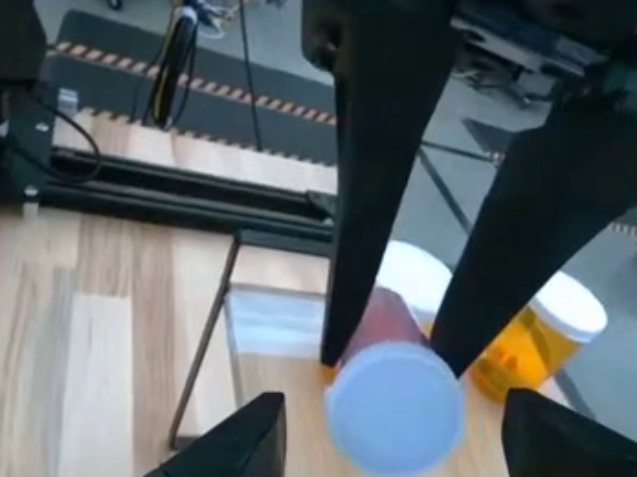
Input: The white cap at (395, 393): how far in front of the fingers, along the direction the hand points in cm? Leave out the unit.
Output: 0.7
